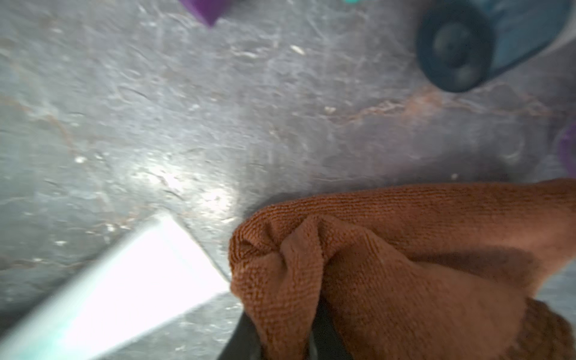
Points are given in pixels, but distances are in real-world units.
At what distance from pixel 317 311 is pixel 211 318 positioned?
0.262 feet

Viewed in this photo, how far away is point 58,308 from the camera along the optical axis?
11.6 cm

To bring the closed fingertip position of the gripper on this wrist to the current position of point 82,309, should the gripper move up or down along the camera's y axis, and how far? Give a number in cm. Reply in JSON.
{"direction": "down", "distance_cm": 2.1}

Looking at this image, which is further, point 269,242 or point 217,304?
point 217,304

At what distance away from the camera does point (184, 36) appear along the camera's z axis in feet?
0.246

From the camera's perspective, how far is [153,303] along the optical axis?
0.376 ft

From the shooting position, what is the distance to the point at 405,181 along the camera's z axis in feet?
0.303

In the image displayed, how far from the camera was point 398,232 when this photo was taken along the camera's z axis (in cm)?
8.7

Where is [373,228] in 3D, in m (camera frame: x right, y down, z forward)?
(0.039, 0.021, 0.088)

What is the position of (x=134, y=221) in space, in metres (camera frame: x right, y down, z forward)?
(-0.073, 0.021, 0.098)

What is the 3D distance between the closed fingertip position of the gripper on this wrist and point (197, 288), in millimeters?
51

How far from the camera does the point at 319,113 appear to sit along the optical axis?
83mm

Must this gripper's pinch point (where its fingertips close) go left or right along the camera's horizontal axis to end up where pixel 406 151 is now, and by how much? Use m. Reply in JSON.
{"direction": "right", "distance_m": 0.053}

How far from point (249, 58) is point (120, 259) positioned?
113 mm

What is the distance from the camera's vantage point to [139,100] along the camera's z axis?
3.22 inches

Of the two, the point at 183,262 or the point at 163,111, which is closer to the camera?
the point at 163,111

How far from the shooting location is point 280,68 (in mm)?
78

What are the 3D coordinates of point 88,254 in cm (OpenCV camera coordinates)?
(-10.1, 3.8, 10.4)

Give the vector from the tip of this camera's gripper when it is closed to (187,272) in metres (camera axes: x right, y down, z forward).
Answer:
(-0.052, -0.003, 0.013)

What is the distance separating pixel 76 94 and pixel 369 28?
0.117 m

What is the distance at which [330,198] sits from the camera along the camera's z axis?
0.092 m

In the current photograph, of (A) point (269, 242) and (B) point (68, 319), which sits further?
(B) point (68, 319)

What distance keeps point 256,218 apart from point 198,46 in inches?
2.67

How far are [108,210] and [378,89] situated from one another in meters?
0.132

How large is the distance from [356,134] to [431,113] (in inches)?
1.23
